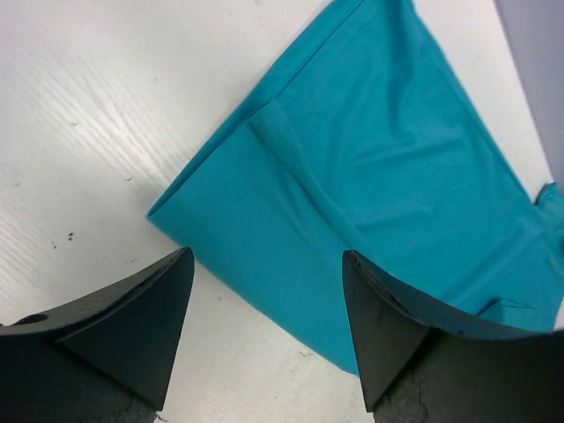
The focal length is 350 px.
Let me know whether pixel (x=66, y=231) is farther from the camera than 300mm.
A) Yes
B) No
B) No
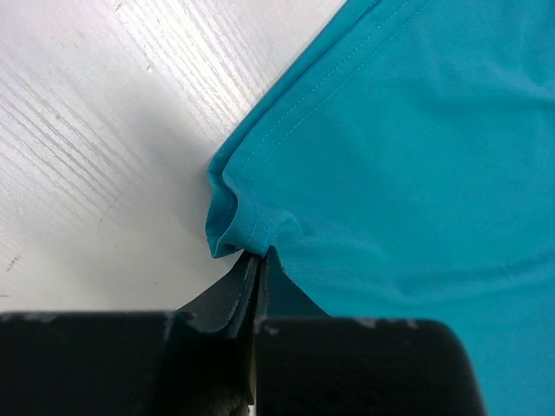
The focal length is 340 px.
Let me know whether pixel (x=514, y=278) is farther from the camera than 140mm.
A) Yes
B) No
A) Yes
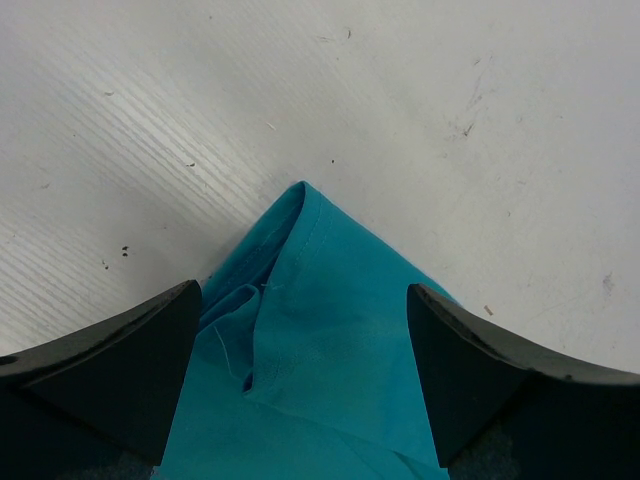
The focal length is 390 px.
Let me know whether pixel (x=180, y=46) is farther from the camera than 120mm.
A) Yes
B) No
A) Yes
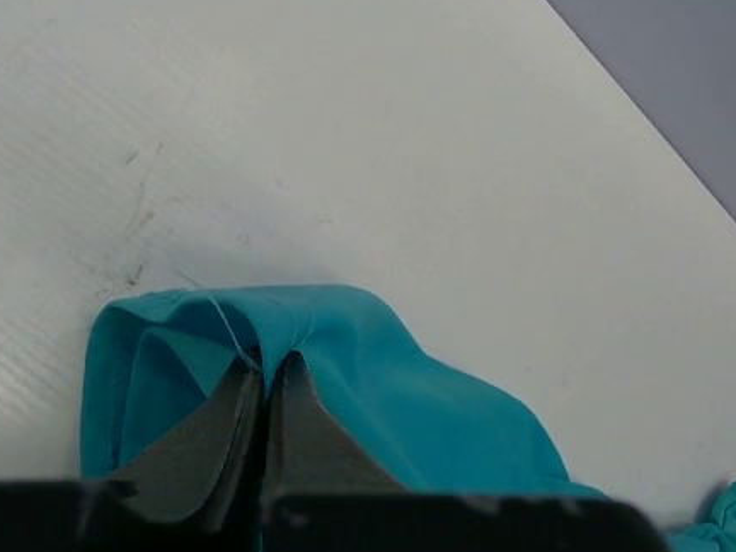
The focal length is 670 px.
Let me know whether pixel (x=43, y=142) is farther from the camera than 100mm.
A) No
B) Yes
B) Yes
